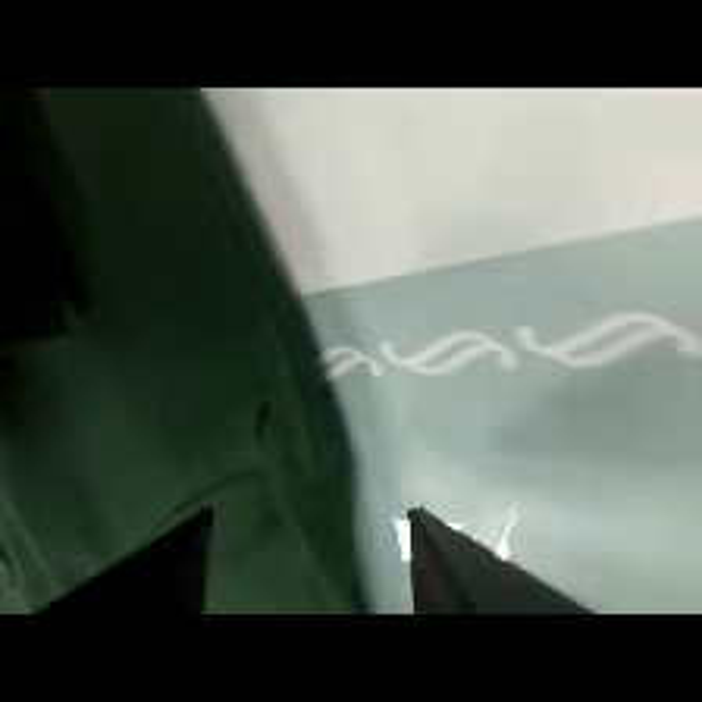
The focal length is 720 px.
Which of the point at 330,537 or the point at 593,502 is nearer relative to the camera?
the point at 593,502

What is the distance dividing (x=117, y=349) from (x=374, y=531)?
0.361ft

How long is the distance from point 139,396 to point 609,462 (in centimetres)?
16.0

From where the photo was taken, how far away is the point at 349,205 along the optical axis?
0.17 m

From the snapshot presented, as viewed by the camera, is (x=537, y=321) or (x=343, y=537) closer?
(x=537, y=321)

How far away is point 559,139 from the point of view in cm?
13.2

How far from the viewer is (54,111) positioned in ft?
0.70

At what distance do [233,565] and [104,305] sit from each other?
0.337 ft

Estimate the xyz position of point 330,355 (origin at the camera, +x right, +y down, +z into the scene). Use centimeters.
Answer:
(0.7, -0.9, 18.7)

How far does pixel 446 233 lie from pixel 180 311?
9.5 cm

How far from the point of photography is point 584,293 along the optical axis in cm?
13.8

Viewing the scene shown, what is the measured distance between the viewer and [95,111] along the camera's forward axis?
8.08 inches

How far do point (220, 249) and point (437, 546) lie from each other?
9.8 cm

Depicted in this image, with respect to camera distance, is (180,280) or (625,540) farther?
(180,280)

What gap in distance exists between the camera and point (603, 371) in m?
0.14

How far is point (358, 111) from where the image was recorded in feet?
0.52

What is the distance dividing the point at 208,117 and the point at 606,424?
121mm

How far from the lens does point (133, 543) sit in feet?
1.00

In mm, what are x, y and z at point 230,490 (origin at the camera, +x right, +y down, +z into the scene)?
(-25, 34, 244)

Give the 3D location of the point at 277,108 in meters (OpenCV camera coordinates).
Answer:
(-0.007, -0.067, 0.171)

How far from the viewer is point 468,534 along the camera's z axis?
18.2cm
